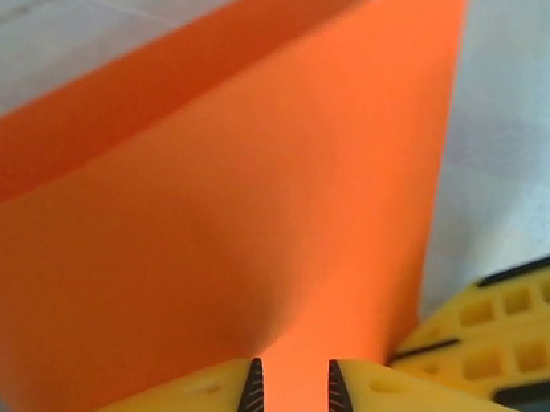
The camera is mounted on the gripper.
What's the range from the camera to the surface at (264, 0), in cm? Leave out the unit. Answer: 8.7
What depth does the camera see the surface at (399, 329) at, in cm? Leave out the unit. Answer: 15.2
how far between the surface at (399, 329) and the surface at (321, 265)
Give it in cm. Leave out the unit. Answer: 5.6
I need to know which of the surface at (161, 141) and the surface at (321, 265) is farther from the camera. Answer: surface at (321, 265)
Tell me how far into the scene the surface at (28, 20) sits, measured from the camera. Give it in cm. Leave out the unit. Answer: 6.2
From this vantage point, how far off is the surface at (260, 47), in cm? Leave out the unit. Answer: 8.8
